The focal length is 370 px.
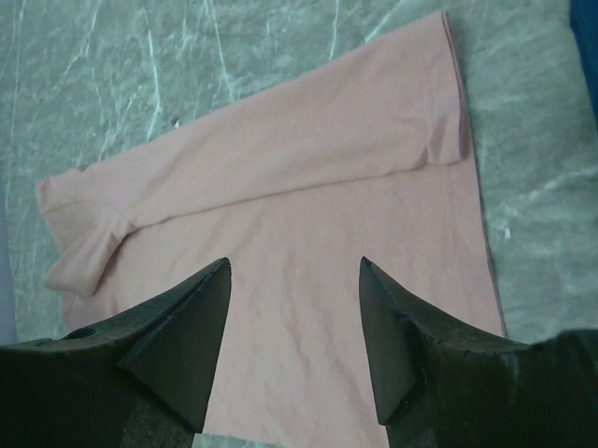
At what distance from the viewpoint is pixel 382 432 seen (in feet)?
0.328

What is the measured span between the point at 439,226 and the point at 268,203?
166mm

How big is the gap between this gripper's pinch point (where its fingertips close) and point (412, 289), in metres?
0.180

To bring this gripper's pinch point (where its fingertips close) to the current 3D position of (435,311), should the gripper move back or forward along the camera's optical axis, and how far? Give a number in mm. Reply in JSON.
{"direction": "back", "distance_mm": 58}

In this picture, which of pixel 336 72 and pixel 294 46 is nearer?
pixel 336 72

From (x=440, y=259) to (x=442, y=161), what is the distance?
0.251 feet

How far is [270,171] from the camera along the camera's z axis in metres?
0.362

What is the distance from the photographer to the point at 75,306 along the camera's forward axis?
57.3 centimetres

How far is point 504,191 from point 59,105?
63.2 cm

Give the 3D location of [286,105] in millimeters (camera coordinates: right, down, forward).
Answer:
(-19, -111, 347)

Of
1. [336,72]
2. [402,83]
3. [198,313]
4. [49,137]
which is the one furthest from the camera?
[49,137]

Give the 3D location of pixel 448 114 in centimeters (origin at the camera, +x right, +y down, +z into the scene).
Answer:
(10.3, -7.9, 26.6)

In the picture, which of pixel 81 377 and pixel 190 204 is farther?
pixel 190 204

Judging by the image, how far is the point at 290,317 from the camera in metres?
0.363

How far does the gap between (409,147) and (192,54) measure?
10.85 inches

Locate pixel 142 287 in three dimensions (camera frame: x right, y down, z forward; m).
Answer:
(-0.216, 0.085, 0.481)

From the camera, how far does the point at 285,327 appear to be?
368 millimetres

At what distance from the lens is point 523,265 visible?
0.846 feet

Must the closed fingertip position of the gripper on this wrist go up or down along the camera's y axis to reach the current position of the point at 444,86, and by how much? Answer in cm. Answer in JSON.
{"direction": "up", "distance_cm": 11.9}

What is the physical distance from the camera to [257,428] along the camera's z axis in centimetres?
39.6

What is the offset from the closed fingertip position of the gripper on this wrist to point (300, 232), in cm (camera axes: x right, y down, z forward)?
(-0.1, -0.8, 20.2)

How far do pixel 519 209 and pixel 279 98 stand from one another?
8.90 inches

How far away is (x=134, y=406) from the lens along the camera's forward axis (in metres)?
0.067

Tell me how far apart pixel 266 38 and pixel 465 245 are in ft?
0.876

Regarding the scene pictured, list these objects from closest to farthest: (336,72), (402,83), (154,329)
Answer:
(154,329)
(402,83)
(336,72)

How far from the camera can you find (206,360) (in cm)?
11.2

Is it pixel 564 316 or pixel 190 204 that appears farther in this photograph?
pixel 190 204
